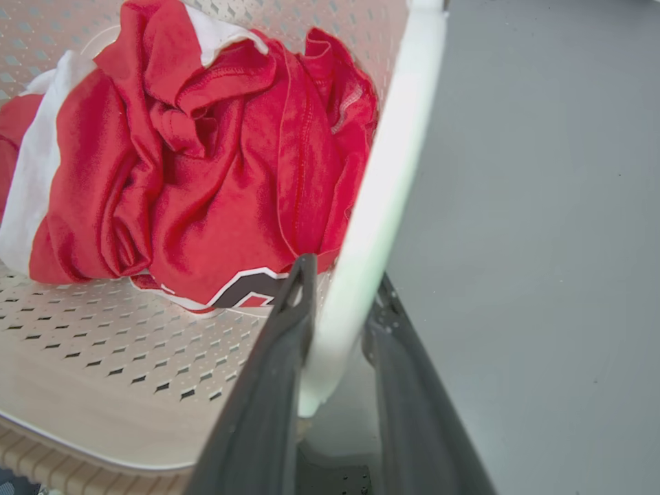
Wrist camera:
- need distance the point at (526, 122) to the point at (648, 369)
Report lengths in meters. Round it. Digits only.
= 0.29
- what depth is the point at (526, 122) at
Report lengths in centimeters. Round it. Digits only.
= 37
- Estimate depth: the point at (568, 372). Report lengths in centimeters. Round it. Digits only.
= 33
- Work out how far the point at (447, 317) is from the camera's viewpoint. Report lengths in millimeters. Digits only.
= 343
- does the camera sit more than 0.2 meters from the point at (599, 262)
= Yes
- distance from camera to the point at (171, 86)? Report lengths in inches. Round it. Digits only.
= 8
